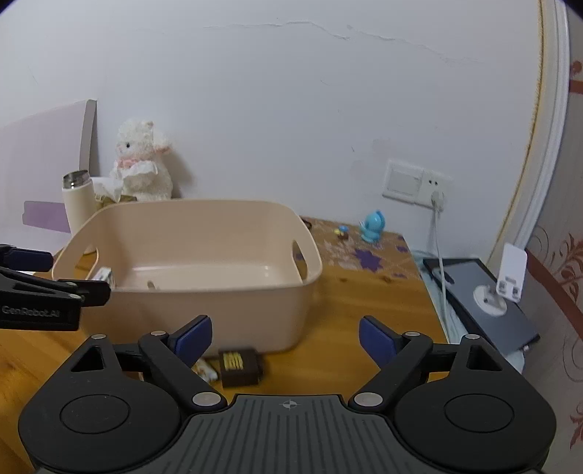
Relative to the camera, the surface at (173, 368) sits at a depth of 0.066 m.
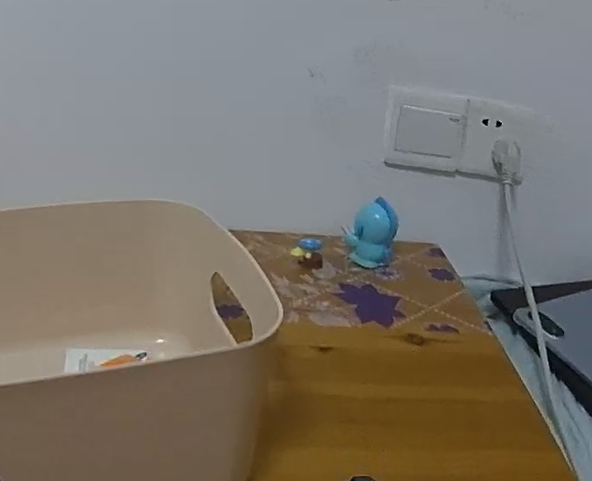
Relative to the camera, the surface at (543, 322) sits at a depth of 0.672 m.
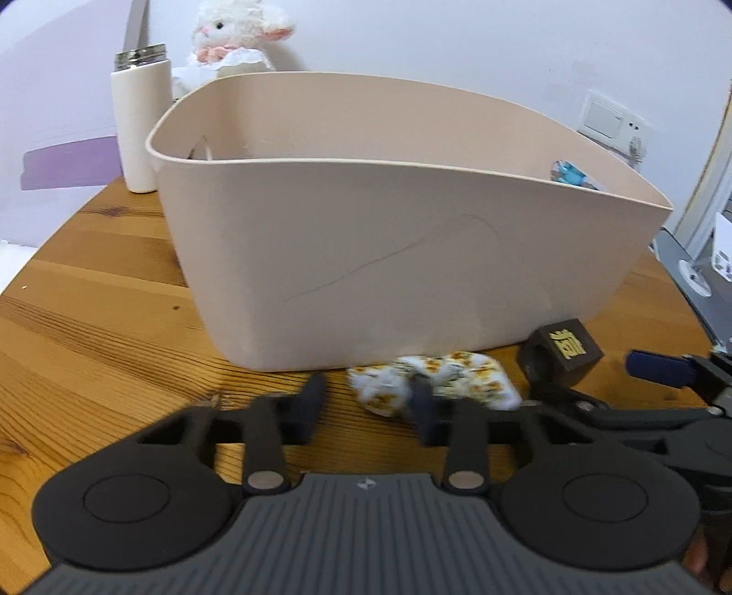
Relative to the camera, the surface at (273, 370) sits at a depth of 0.163 m.
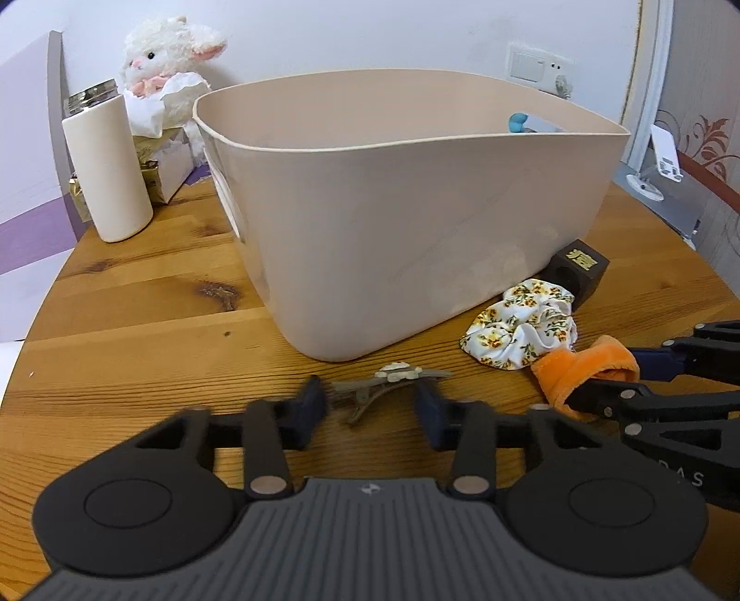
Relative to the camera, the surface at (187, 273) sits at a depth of 0.236 m.
